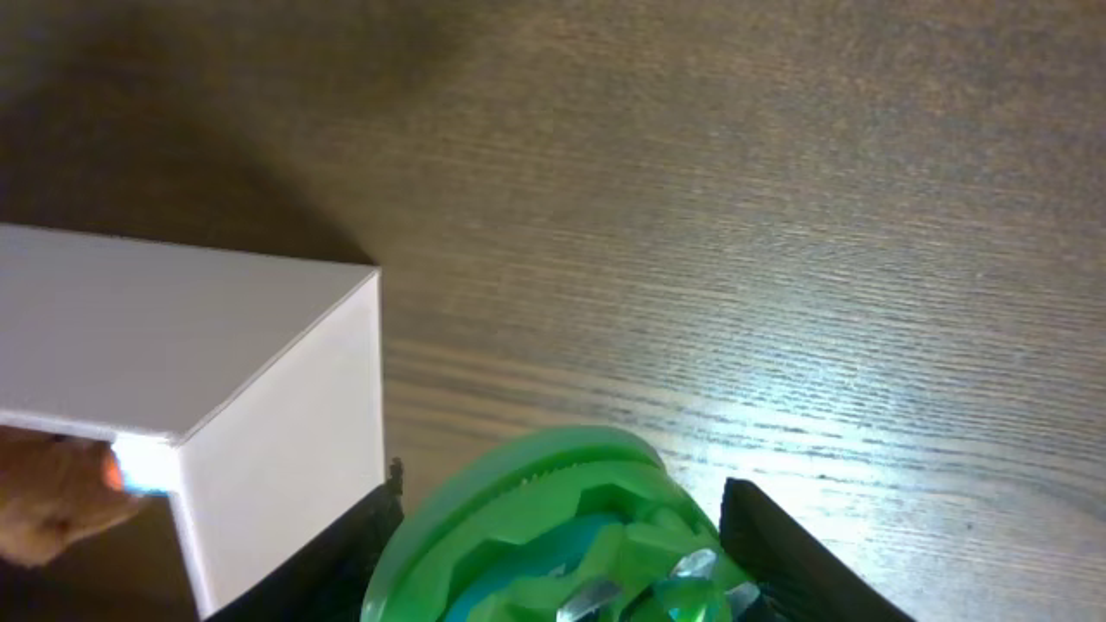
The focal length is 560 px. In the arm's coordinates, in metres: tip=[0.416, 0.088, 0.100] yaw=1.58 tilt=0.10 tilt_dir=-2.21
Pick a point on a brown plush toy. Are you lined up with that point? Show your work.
Brown plush toy: at (59, 501)
Spot straight below the gripper: (573, 297)
Gap right in the picture ~ -0.160 m
Gap up in the picture ~ -0.055 m
Picture right, in the arm's axes = (cos(yaw), sin(yaw)) = (cos(1.58), sin(1.58)) = (-0.009, 1.000)
Picture up, in the arm's axes = (-sin(yaw), cos(yaw)) = (-1.000, -0.009)
Move = gap right * picture right + gap up * picture up = -0.160 * (-0.009, 1.000) + (-0.055) * (-1.000, -0.009) = (0.056, -0.160) m
Goal = tip + move = (0.416, 0.088) + (0.056, -0.160) = (0.472, -0.072) m
Distance to move = sqrt(0.056**2 + (-0.160)**2) = 0.170 m
Lined up (within 0.02 m)? 0.170 >= 0.02, so no
